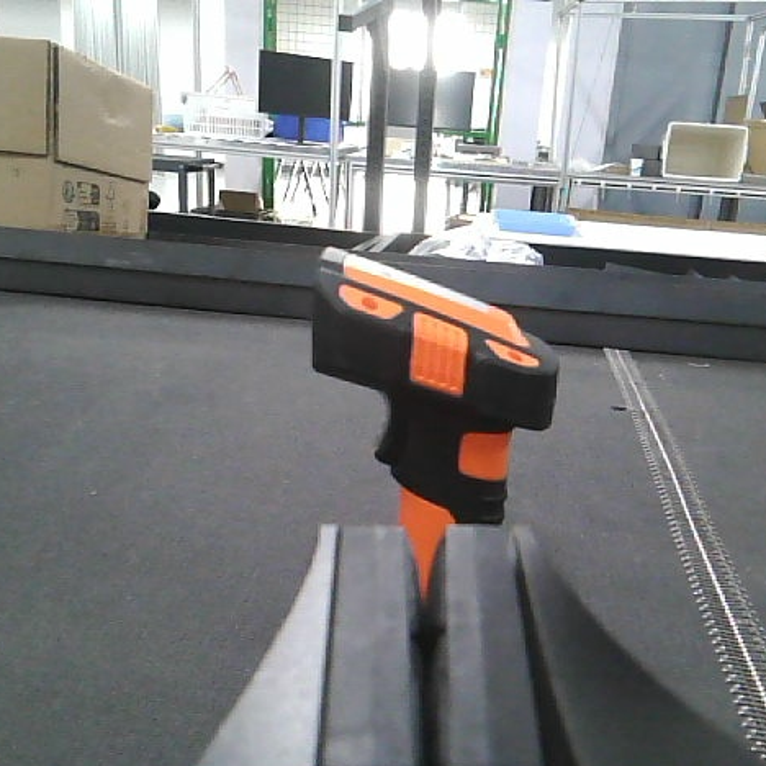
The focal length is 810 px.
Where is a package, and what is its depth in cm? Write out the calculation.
Pixel: (28, 138)
Edge pixels: (16, 226), (30, 39)
Size in the image = sqrt((30 - 16)**2 + (226 - 39)**2) = 188 px
Real size ~ 21.5 cm
Distance from the camera = focal length * real size / size in the image = 810 * 21.5 / 188 = 92.6 cm
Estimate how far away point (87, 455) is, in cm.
55.0
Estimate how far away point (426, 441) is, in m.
0.315
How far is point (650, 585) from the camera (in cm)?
43.7
